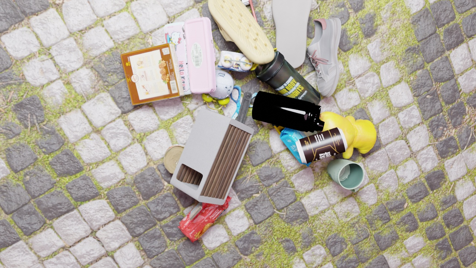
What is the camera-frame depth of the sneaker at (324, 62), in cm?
100.5
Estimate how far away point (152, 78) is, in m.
0.91
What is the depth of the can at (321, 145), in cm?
94.6
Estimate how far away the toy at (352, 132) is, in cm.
102.9
